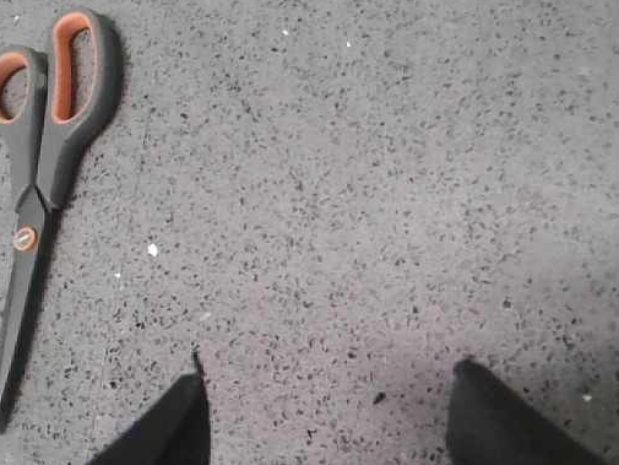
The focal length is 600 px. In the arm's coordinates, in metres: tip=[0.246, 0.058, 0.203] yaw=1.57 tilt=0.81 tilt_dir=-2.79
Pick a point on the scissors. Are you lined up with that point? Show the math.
Scissors: at (43, 177)
Spot straight below the gripper: (429, 444)
Offset right in the image ≈ -0.160 m
Offset up in the image ≈ 0.122 m
Image right, in the arm's axes = (cos(yaw), sin(yaw)) = (cos(1.57), sin(1.57)) = (0.001, 1.000)
Image up, in the arm's axes = (-sin(yaw), cos(yaw)) = (-1.000, 0.001)
Move = offset right × image right + offset up × image up = -0.160 × (0.001, 1.000) + 0.122 × (-1.000, 0.001) = (-0.122, -0.160) m
New position = tip + move = (0.246, 0.058) + (-0.122, -0.160) = (0.124, -0.102) m
Distance to move = √((-0.122)² + (-0.160)²) = 0.201 m
Lined up (within 0.02 m)? 0.201 ≥ 0.02, so no
